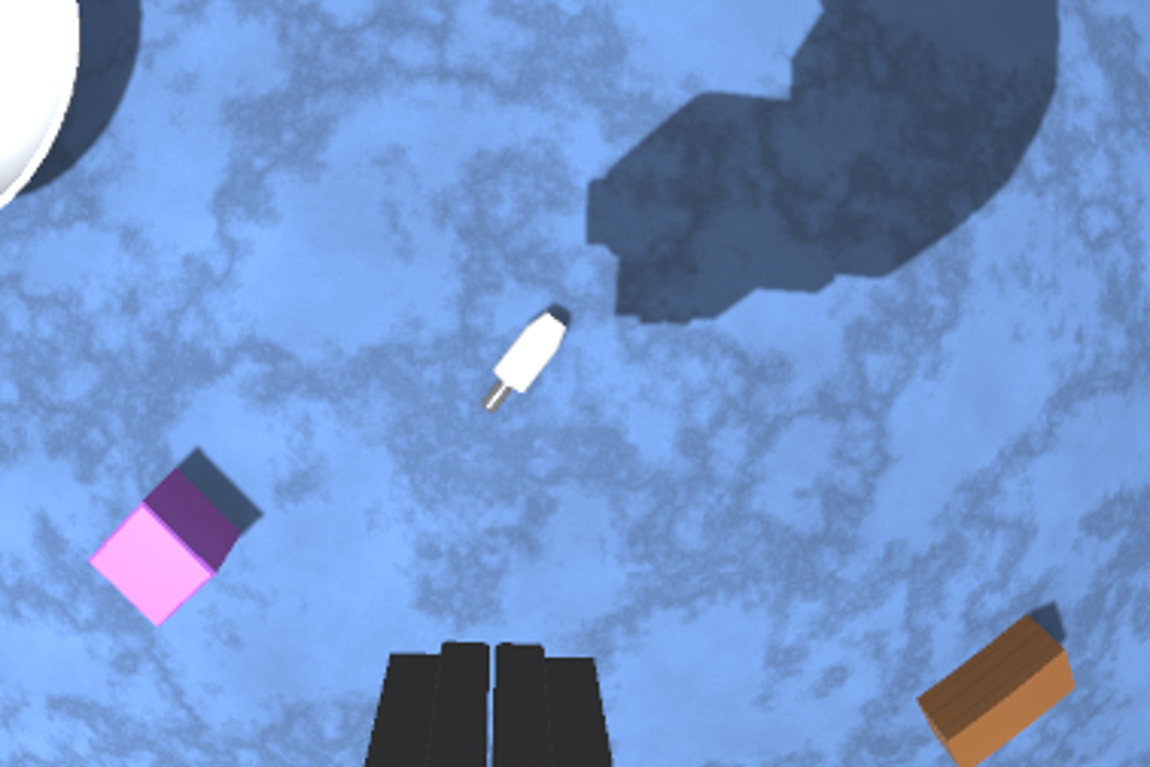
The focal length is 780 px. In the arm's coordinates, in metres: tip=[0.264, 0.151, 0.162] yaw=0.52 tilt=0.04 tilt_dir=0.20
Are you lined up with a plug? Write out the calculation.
Plug: pixel (524, 360)
Where the gripper would land: (482, 413)
Gap right in the image ≈ 0.012 m
Gap up in the image ≈ 0.019 m
Image right, in the arm's axes = (cos(yaw), sin(yaw)) = (cos(0.52), sin(0.52)) = (0.868, 0.497)
Image up, in the arm's axes = (-sin(yaw), cos(yaw)) = (-0.497, 0.868)
Move = gap right * image right + gap up * image up = 0.012 * (0.868, 0.497) + 0.019 * (-0.497, 0.868) = (0.001, 0.022) m
New position = tip + move = (0.264, 0.151) + (0.001, 0.022) = (0.265, 0.173) m
Length of the move = sqrt(0.001^2 + 0.022^2) = 0.022 m
Lined up (within 0.02 m)? 0.022 >= 0.02, so no
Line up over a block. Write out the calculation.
Block: pixel (996, 692)
Where the gripper would land: (482, 413)
Gap right in the image ≈ 0.211 m
Gap up in the image ≈ -0.103 m
Image right, in the arm's axes = (cos(yaw), sin(yaw)) = (cos(0.52), sin(0.52)) = (0.868, 0.497)
Image up, in the arm's axes = (-sin(yaw), cos(yaw)) = (-0.497, 0.868)
Move = gap right * image right + gap up * image up = 0.211 * (0.868, 0.497) + (-0.103) * (-0.497, 0.868) = (0.234, 0.015) m
New position = tip + move = (0.264, 0.151) + (0.234, 0.015) = (0.498, 0.166) m
Length of the move = sqrt(0.234^2 + 0.015^2) = 0.234 m
Lined up already (within 0.02 m)? 0.234 >= 0.02, so no
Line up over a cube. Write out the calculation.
Cube: pixel (165, 549)
Where the gripper would land: (482, 413)
Gap right in the image ≈ -0.096 m
Gap up in the image ≈ -0.035 m
Image right, in the arm's axes = (cos(yaw), sin(yaw)) = (cos(0.52), sin(0.52)) = (0.868, 0.497)
Image up, in the arm's axes = (-sin(yaw), cos(yaw)) = (-0.497, 0.868)
Move = gap right * image right + gap up * image up = -0.096 * (0.868, 0.497) + (-0.035) * (-0.497, 0.868) = (-0.066, -0.078) m
New position = tip + move = (0.264, 0.151) + (-0.066, -0.078) = (0.198, 0.073) m
Length of the move = sqrt((-0.066)^2 + (-0.078)^2) = 0.102 m
Lined up already (within 0.02 m)? 0.102 >= 0.02, so no
